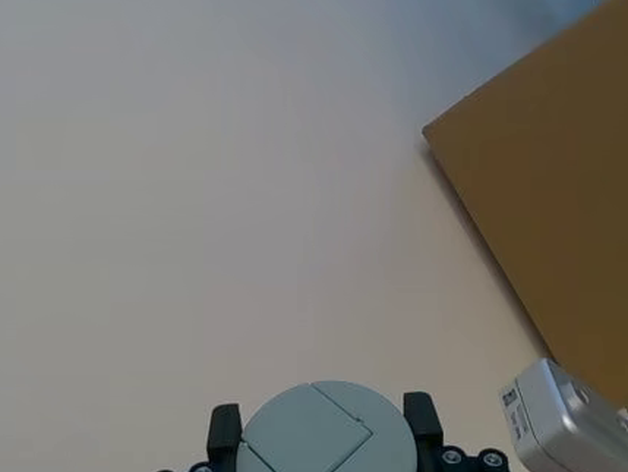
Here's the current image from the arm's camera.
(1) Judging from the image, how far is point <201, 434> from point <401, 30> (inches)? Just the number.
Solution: 31.8
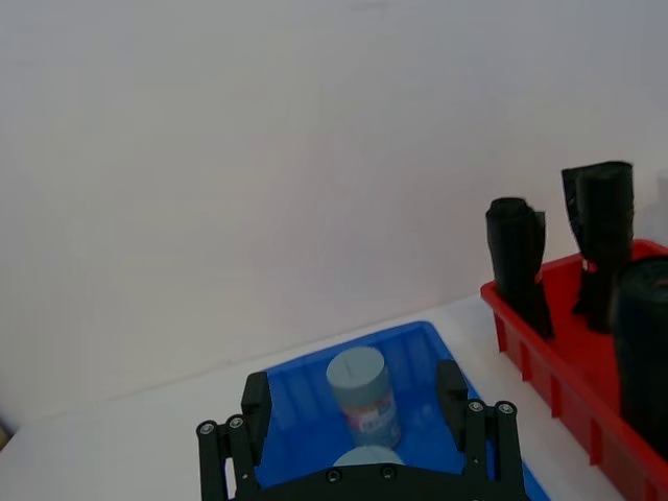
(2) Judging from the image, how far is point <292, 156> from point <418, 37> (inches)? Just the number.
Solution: 6.9
